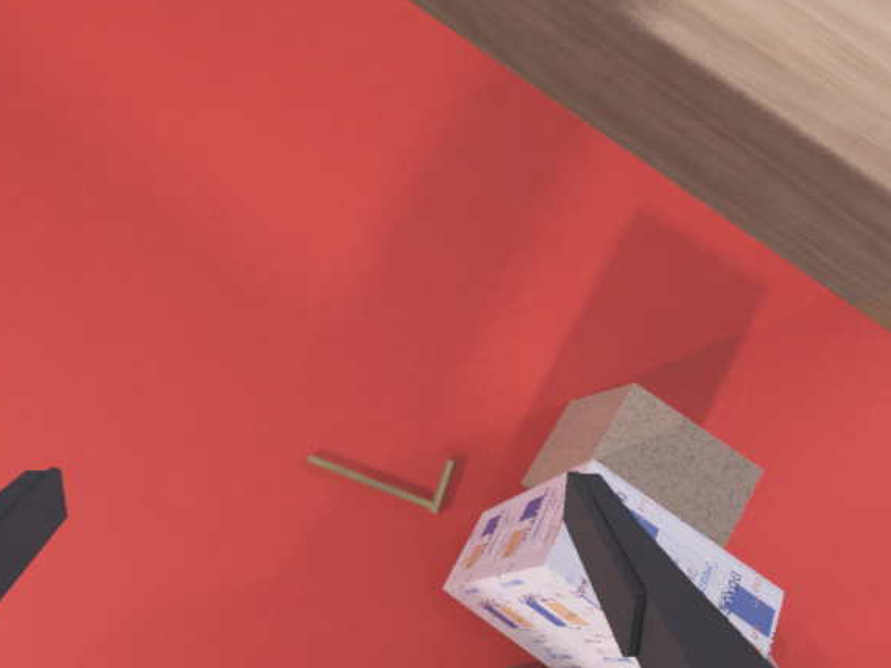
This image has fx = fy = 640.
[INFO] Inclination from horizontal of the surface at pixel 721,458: 0 deg
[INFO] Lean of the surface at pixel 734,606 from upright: 74 deg
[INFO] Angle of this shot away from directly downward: 14 deg
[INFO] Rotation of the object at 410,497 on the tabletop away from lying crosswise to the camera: 19 deg
